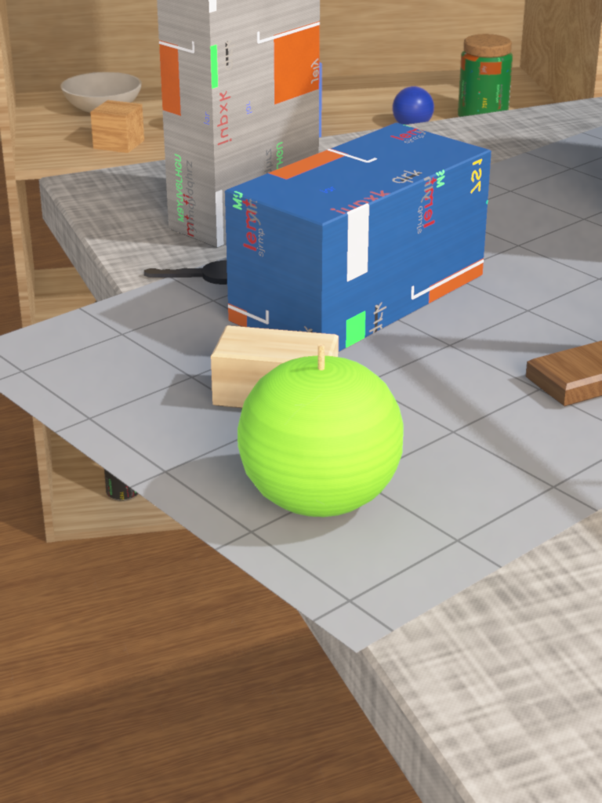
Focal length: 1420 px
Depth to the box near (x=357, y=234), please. Its depth is about 66.2 cm.
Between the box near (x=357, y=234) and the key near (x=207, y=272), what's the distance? That's roughly 12.0 cm.
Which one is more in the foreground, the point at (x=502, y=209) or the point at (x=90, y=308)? The point at (x=90, y=308) is closest.
